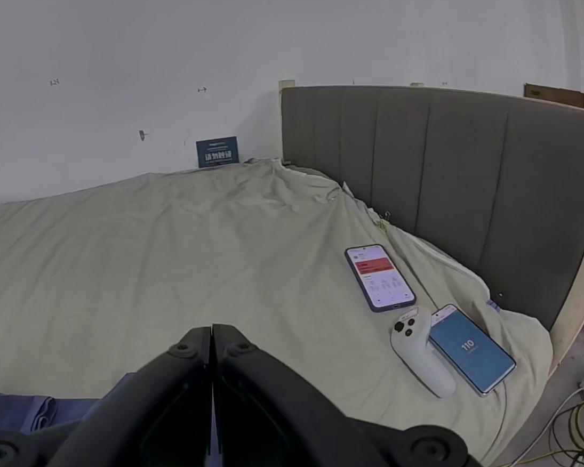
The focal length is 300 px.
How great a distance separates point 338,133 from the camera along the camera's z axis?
79.1 cm

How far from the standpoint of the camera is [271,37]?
1107 mm

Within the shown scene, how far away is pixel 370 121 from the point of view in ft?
2.141

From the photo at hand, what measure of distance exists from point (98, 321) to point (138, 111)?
3.080 ft

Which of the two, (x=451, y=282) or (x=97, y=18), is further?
(x=97, y=18)

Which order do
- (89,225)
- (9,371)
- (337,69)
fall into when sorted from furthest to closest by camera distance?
(337,69), (89,225), (9,371)

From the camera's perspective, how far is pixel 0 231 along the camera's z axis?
618 mm

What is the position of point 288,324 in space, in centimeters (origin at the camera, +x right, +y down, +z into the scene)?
(-0.2, 13.2, 43.4)

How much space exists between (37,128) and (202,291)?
106.9 centimetres

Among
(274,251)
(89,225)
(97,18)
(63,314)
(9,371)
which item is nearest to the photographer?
(9,371)

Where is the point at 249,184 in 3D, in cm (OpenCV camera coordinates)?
(-13.1, -15.4, 93.1)

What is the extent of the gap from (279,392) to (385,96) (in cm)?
64.5

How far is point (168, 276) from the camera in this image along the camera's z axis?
518mm

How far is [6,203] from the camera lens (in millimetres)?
847

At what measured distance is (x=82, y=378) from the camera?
0.306 metres

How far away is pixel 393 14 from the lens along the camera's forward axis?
1.281m

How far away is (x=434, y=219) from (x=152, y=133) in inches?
41.66

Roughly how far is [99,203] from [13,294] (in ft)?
1.638

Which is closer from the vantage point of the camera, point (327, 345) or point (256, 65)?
point (327, 345)

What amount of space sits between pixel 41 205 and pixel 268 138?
98.2cm

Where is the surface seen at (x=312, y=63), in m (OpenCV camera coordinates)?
(0.125, -0.750, 1.228)

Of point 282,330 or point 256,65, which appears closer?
point 282,330

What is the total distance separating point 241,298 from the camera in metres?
0.477
